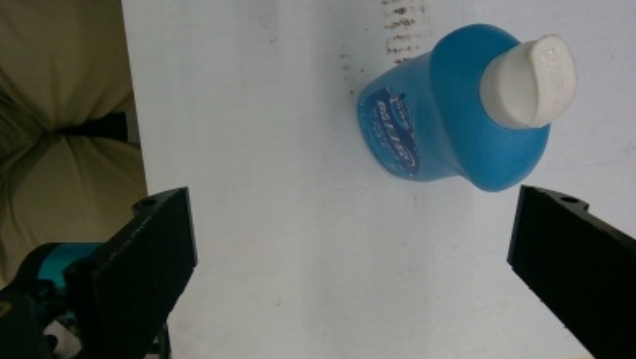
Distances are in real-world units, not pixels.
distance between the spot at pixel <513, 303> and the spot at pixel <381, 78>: 260 mm.
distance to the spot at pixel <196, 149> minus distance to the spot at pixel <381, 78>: 45 mm.
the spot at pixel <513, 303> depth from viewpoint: 347 mm.
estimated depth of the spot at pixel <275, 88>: 308 mm.
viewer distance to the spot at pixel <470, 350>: 344 mm.
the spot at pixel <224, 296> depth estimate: 313 mm.
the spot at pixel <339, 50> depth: 312 mm.
